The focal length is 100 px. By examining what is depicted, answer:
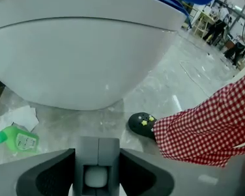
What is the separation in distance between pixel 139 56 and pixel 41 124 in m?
0.52

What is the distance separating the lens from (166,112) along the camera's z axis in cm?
63.9

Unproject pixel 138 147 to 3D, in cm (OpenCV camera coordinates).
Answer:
(8.8, 25.0, 47.2)

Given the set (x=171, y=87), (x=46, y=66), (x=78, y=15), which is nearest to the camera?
(x=78, y=15)

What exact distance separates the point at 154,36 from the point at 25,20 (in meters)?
0.24

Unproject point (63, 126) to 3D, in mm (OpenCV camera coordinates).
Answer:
(-288, 141, 412)

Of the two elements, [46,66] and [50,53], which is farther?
[46,66]

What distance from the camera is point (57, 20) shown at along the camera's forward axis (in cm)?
11.1

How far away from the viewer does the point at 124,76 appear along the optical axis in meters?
0.28

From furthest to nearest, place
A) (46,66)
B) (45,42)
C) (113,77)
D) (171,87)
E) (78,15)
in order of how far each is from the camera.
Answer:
(171,87) → (113,77) → (46,66) → (45,42) → (78,15)

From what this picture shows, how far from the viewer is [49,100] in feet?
1.22

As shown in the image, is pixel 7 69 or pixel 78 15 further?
pixel 7 69

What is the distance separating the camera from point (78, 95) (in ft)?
1.12

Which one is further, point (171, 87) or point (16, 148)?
point (171, 87)

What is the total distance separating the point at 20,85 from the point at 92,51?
13.58 inches

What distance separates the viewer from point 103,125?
479mm

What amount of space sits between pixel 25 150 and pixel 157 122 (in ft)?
1.90

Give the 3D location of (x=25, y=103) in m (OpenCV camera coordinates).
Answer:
(-0.549, 0.027, 0.388)

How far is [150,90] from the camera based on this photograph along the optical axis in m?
0.69

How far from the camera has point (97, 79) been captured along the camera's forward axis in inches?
10.59

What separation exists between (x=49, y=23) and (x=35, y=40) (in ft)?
0.17

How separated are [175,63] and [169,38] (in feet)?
2.90

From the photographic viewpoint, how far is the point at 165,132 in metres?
0.41
